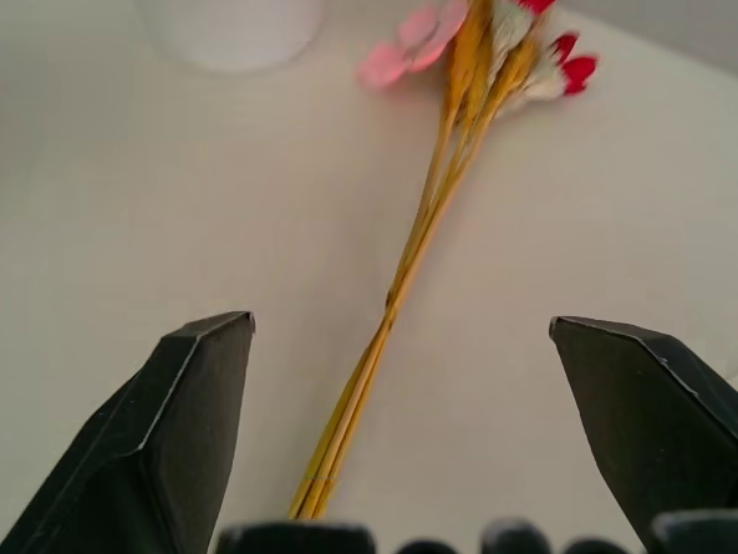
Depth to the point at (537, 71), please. 22.7 centimetres
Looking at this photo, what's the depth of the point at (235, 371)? 9.1 centimetres
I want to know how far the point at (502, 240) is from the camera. 20.1 centimetres
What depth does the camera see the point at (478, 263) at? 19.5 centimetres
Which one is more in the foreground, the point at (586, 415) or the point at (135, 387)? The point at (135, 387)
